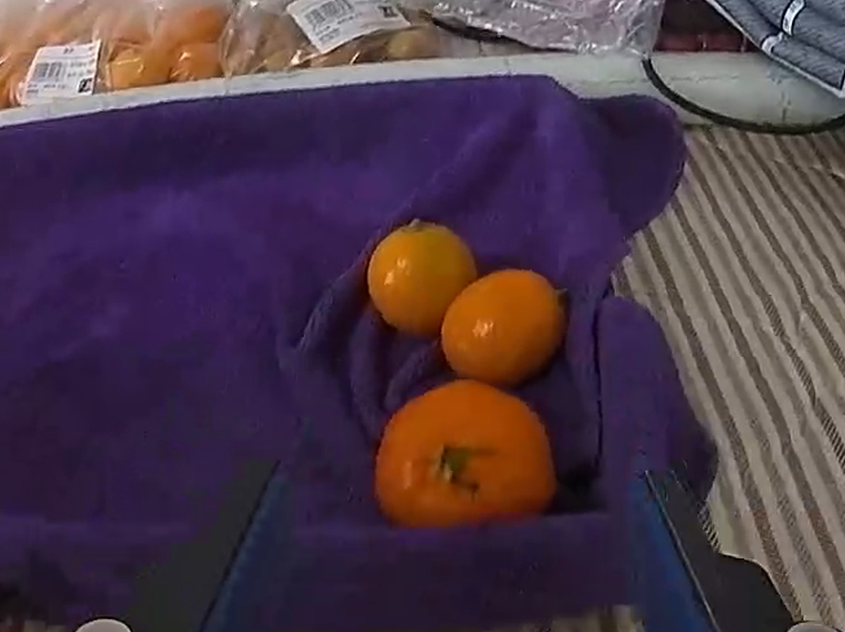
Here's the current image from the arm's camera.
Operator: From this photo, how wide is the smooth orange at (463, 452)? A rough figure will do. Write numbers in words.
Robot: four centimetres
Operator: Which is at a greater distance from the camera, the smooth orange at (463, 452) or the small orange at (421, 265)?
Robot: the small orange
